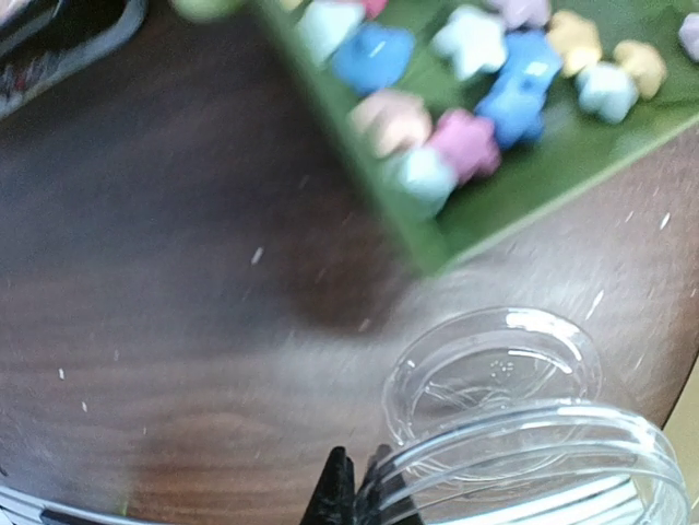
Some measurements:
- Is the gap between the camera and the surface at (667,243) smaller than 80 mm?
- no
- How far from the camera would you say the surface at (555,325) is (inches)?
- 5.4 in
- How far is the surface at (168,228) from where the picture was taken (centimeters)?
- 13.1 cm
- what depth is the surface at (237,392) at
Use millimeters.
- 151 mm
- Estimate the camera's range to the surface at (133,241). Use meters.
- 0.132 m
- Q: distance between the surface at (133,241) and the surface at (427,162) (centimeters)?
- 11.8 cm
